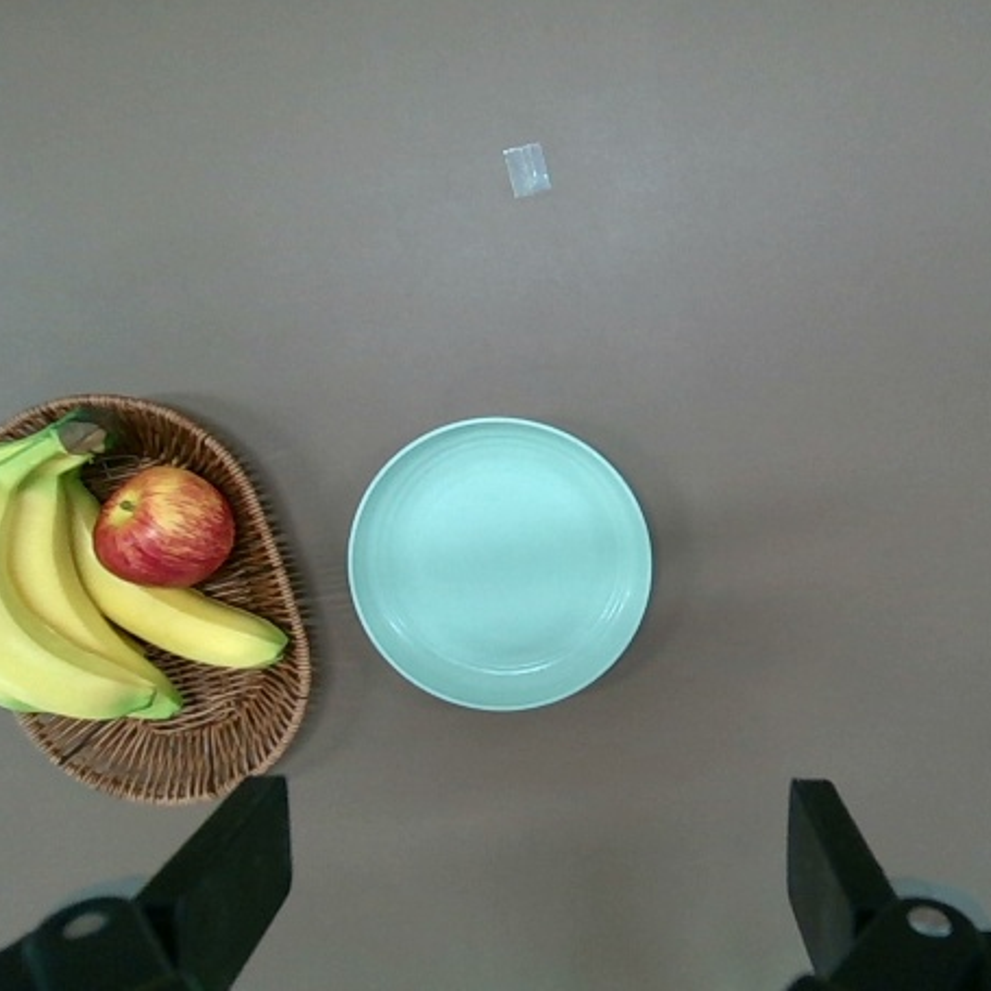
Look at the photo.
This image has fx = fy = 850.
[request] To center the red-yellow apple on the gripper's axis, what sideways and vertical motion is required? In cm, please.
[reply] Jog 24.4cm left and 0.1cm up.
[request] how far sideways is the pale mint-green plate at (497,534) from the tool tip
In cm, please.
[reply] It's 5.6cm left.
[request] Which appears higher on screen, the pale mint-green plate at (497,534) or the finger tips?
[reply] In the photo, the pale mint-green plate at (497,534) appears higher than the finger tips.
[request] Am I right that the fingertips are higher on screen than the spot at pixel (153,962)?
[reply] Yes.
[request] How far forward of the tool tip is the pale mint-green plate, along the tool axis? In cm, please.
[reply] I'd say 40.6cm.
